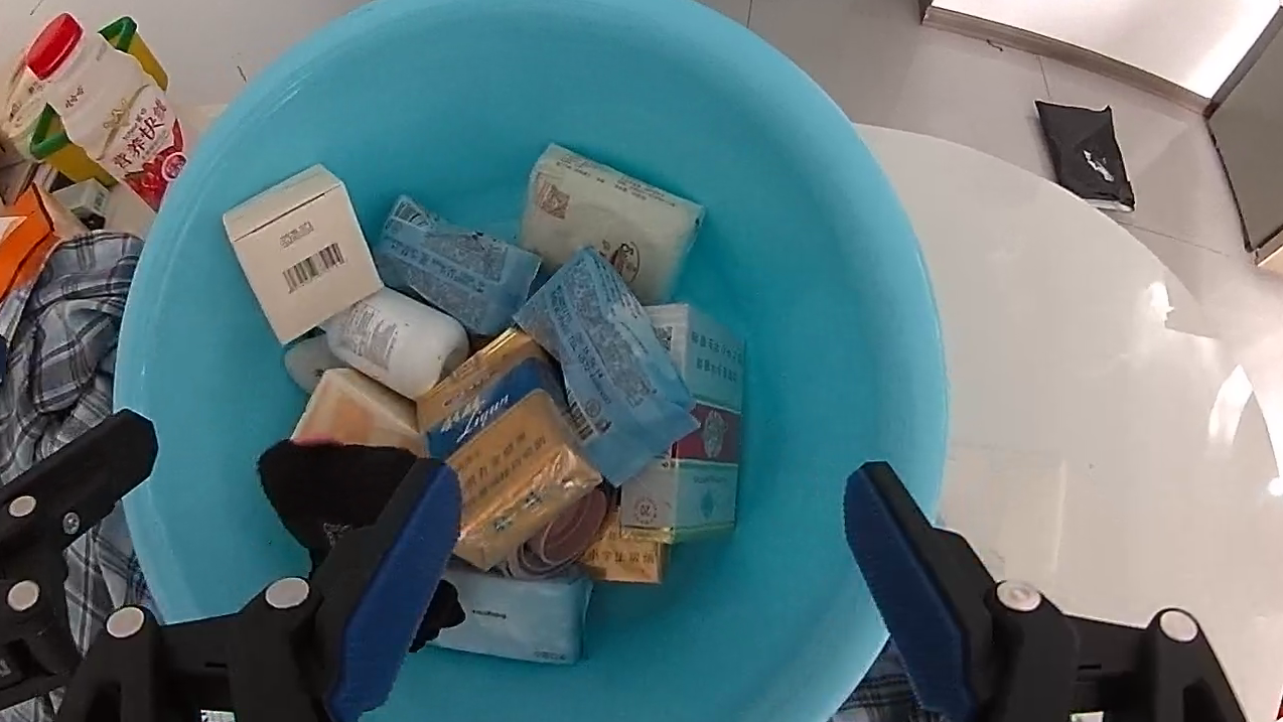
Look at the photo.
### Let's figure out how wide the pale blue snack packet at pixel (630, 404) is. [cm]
3.5 centimeters

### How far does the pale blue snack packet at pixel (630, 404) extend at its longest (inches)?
3.0 inches

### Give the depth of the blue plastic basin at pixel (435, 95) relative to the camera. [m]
0.233 meters

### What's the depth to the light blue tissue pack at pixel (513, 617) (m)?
0.225 meters

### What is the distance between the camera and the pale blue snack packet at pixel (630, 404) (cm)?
20.1 centimeters

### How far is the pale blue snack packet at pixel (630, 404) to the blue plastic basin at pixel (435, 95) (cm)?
14.7 centimeters

